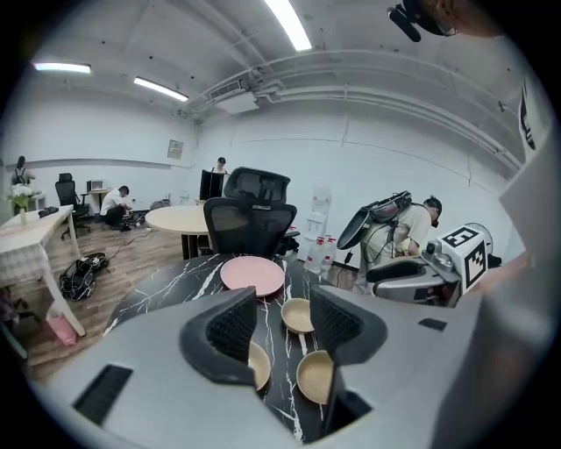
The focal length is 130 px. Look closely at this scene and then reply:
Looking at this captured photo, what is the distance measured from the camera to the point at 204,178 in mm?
1812

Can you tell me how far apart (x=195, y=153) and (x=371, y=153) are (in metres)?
4.691

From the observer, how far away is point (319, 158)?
2086 millimetres

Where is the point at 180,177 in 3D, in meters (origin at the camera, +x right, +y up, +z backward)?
(-3.144, 1.450, -3.418)

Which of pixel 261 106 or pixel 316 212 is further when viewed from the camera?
pixel 261 106

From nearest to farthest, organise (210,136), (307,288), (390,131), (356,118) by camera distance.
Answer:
1. (307,288)
2. (390,131)
3. (356,118)
4. (210,136)

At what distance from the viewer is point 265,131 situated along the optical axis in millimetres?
2465

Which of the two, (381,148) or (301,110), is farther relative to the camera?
(301,110)

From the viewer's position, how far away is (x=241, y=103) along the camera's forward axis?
2.113 meters

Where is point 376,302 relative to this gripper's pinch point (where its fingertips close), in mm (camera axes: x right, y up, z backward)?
(39, 15, 59)

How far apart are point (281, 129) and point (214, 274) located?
2.801 meters

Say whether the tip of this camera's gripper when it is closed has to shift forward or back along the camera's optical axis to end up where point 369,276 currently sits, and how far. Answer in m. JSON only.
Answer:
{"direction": "forward", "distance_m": 0.079}

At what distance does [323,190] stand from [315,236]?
747 mm

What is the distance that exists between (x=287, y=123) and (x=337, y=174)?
4.698 ft

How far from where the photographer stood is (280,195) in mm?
729

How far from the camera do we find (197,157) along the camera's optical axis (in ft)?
11.474

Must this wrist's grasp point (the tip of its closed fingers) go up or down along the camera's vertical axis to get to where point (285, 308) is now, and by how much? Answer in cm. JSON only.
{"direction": "down", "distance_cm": 18.9}

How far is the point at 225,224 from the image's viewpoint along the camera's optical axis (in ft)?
2.085

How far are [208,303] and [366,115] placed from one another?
113.76 inches

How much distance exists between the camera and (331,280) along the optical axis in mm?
1804

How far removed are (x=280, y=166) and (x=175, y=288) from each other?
2.464 meters

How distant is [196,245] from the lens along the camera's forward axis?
3.357 ft

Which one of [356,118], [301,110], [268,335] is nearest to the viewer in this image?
[268,335]

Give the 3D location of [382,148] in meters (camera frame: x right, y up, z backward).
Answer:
(1.624, 1.206, -1.635)

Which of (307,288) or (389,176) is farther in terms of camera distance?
(389,176)

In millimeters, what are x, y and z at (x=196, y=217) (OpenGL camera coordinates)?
(-738, 53, -1046)

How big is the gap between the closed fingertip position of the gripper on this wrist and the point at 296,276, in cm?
50.4
